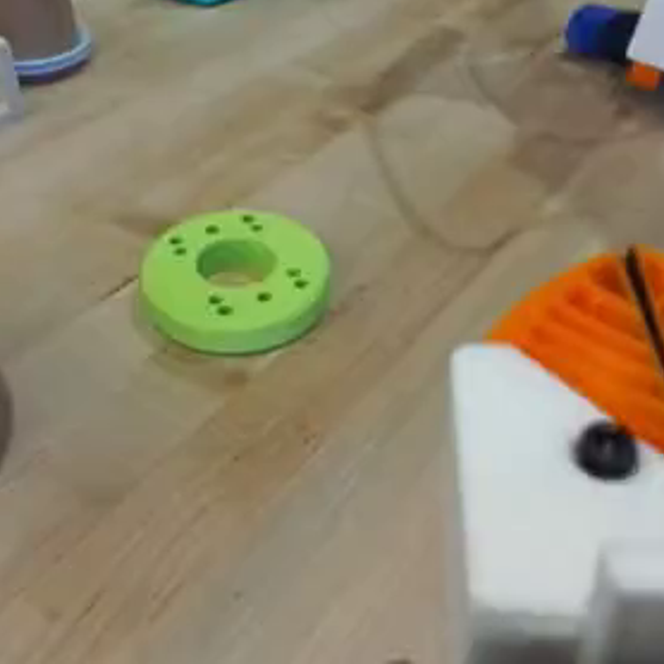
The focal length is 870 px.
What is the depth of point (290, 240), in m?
0.43
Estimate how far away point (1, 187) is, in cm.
47.9
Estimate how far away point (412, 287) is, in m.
0.44
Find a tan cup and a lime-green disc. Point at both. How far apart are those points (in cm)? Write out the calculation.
Tan cup: at (25, 10), depth: about 54.6 cm
Lime-green disc: at (237, 261), depth: about 43.0 cm
Gap in the image plane: about 22.0 cm
Depth gap = 54.6 - 43.0 = 11.6 cm
Total distance = sqrt(gap in the image plane^2 + depth gap^2) = sqrt(22.0^2 + 11.6^2) = 24.9 cm
